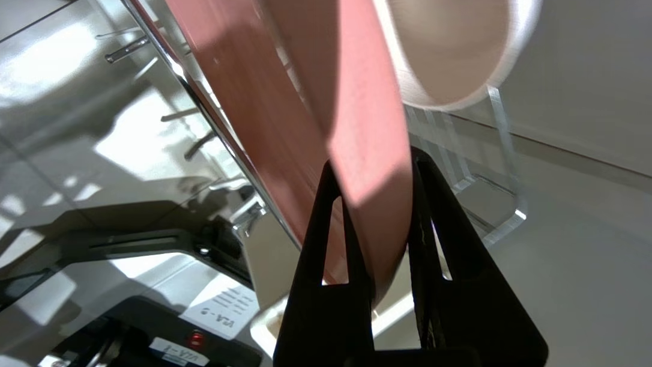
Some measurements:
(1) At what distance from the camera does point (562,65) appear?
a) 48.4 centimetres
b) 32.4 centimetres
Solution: b) 32.4 centimetres
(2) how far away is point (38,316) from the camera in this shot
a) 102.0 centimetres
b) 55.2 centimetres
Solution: b) 55.2 centimetres
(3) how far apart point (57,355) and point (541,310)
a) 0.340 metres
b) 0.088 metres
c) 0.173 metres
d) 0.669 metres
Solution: d) 0.669 metres
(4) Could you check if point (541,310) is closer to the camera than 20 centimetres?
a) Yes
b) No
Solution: b) No
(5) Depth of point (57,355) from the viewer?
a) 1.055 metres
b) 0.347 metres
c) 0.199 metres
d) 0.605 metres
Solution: d) 0.605 metres
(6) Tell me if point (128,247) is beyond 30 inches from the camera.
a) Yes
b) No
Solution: b) No
